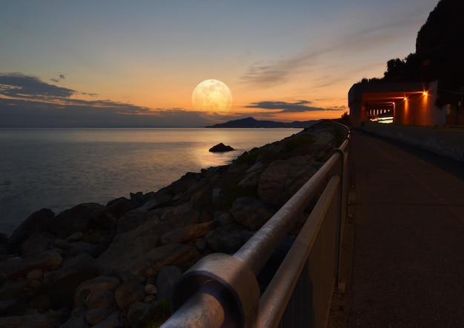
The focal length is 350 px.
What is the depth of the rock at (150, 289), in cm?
744.5
